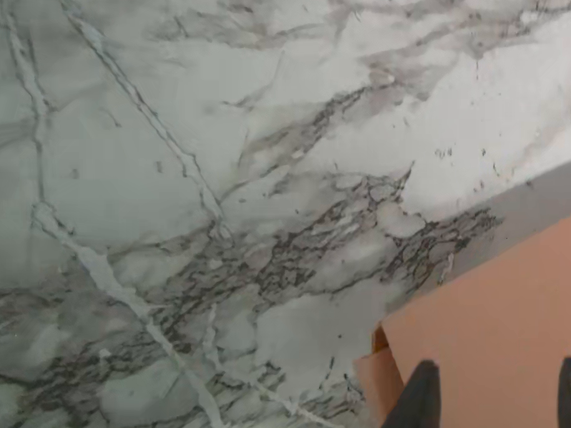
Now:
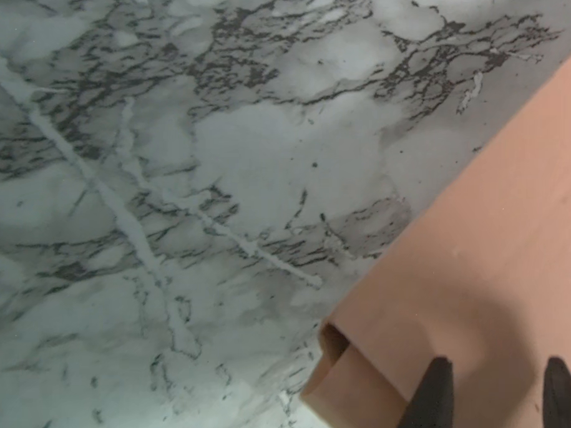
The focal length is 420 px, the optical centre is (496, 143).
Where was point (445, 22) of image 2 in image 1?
[426, 223]
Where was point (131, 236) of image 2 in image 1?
[208, 409]
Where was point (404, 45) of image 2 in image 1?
[399, 242]
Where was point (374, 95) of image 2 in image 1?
[380, 279]
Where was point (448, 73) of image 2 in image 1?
[430, 257]
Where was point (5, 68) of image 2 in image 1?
[134, 295]
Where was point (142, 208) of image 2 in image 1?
[217, 386]
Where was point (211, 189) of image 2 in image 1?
[267, 364]
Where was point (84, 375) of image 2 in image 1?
out of view
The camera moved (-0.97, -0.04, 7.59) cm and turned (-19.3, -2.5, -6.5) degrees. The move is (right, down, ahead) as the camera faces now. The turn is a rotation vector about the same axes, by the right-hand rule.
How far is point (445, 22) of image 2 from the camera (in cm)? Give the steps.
Match in image 1: (426, 223)
Lens distortion: small, but non-square pixels can throw off triangulation
Depth ~ 14.9 cm
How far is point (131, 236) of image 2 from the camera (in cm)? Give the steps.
Match in image 1: (208, 409)
Lens distortion: small, but non-square pixels can throw off triangulation
Depth ~ 12.7 cm
